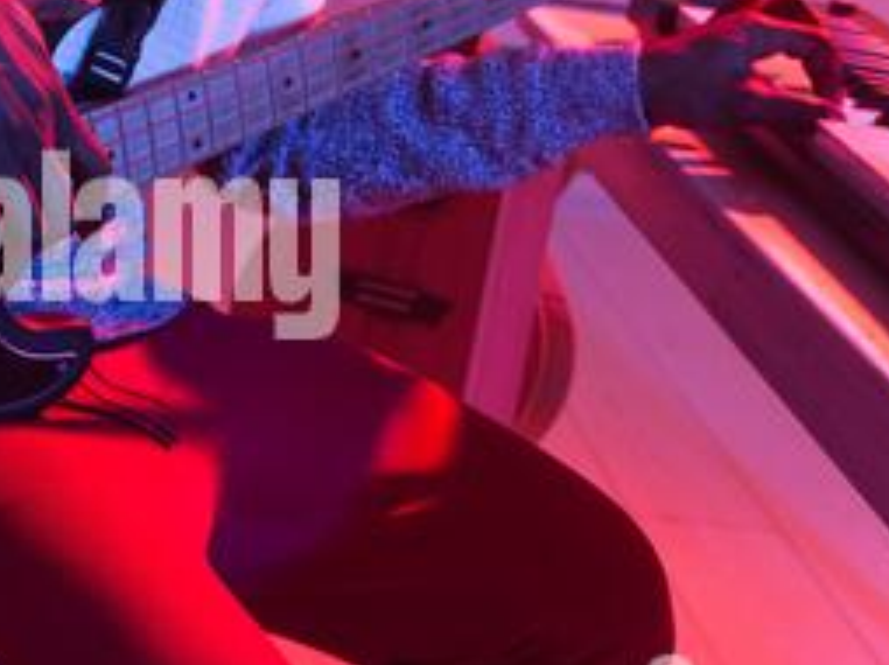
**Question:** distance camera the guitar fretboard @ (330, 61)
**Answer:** 1.72 m

